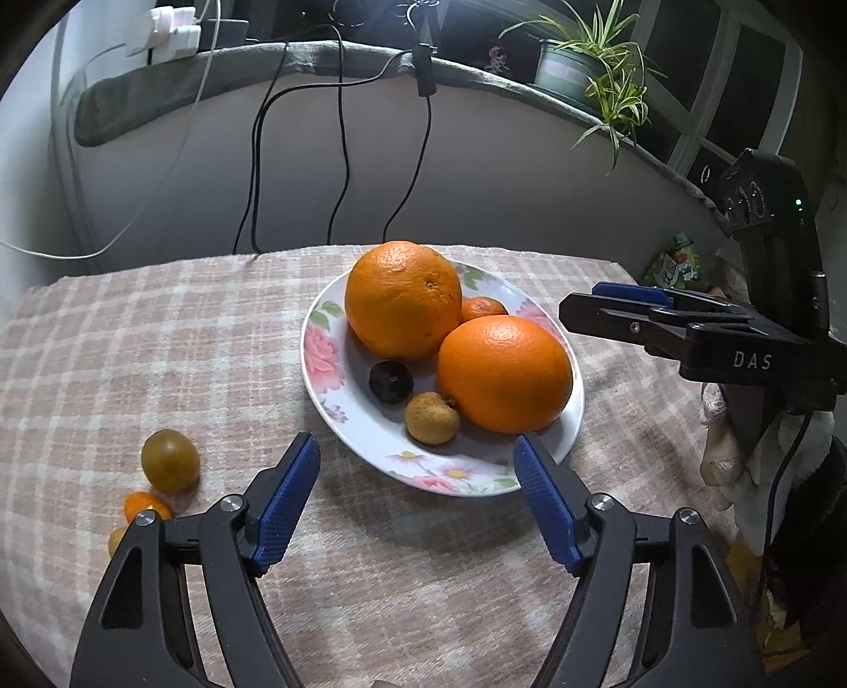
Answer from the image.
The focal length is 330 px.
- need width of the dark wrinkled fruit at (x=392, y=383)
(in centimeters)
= 2.5
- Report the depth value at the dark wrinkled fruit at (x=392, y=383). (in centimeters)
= 17.6
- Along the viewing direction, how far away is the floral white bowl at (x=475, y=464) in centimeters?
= 15.7
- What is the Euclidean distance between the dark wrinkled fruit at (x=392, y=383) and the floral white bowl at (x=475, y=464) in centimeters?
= 6.2
